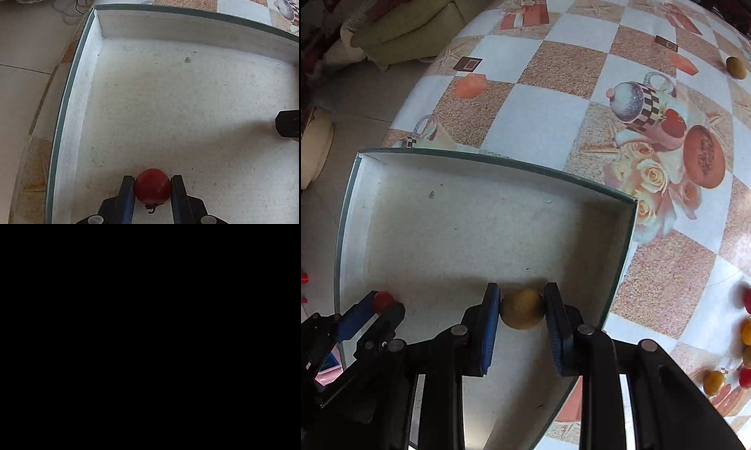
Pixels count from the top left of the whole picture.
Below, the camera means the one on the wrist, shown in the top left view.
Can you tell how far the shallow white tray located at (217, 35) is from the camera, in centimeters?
14.4
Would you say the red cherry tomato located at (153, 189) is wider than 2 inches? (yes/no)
no
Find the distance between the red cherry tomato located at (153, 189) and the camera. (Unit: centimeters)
11.0
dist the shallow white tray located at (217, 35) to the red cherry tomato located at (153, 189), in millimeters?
123
